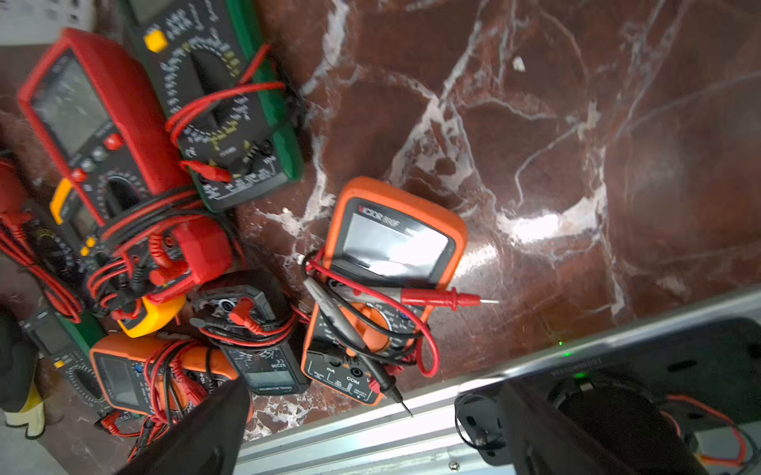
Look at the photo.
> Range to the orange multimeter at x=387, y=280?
0.174 m
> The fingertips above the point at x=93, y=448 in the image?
yes
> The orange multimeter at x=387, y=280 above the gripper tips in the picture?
yes
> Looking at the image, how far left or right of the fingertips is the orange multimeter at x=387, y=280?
0.009 m right
